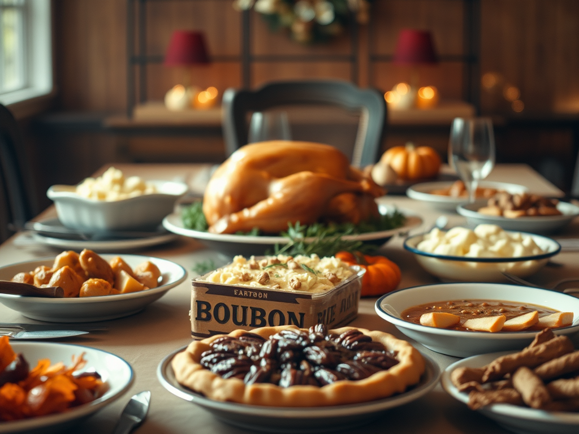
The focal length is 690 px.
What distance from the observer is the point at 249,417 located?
0.57m

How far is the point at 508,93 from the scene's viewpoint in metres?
5.04

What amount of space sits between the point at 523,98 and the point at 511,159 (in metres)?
0.46

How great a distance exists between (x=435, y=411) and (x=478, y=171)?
102 centimetres

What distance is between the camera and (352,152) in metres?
2.87

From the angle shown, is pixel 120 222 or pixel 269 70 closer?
pixel 120 222

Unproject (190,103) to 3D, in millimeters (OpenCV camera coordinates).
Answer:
(-650, -747, 4562)

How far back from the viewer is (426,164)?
7.00ft

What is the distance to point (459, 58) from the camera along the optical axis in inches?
184

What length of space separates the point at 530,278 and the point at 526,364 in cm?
58

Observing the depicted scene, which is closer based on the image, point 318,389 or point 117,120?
point 318,389

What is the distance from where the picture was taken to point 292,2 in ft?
15.5

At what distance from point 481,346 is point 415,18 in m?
4.53

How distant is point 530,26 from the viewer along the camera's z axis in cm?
497

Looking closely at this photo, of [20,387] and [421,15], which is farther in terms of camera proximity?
[421,15]

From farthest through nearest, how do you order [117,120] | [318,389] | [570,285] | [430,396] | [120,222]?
[117,120], [120,222], [570,285], [430,396], [318,389]

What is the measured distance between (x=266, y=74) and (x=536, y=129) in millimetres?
1978

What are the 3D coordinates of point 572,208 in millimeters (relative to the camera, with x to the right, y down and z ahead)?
(651, -20, 1593)

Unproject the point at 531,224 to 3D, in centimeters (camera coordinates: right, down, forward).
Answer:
(52, 2, 148)

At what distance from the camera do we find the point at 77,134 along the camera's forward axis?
15.9 ft

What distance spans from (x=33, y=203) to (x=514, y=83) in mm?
3939

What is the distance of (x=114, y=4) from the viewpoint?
495cm

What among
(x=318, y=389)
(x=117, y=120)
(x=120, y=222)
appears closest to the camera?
(x=318, y=389)
